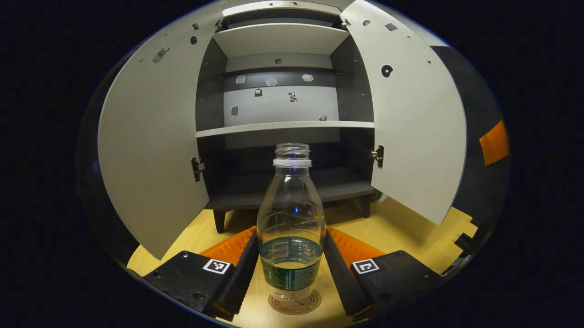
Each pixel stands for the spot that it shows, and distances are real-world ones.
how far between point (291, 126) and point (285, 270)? about 28.0cm
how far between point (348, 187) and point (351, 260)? about 31.2cm
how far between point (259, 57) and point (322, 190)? about 67.5cm
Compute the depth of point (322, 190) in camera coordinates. about 36.6cm
